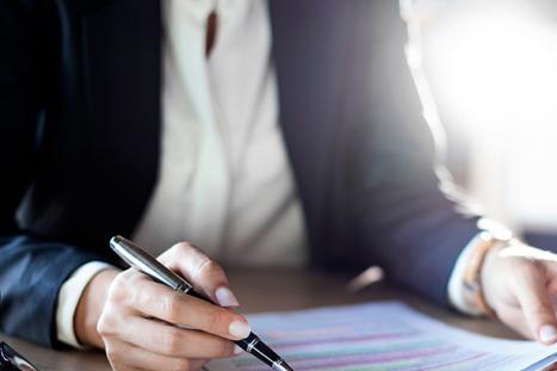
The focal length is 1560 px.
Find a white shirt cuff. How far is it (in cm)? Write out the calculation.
Pixel: (73, 300)
Edges: (60, 341), (90, 261)
Span in pixels = sqrt((90 - 60)**2 + (341 - 261)**2) = 85 px
True span ~ 6.1 cm
Depth = focal length * true span / span in pixels = 1560 * 6.1 / 85 = 112.0 cm
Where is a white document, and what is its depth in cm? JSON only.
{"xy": [373, 368], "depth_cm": 107.0}
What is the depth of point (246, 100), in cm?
144.6
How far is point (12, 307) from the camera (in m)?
1.156
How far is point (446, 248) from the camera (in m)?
1.315
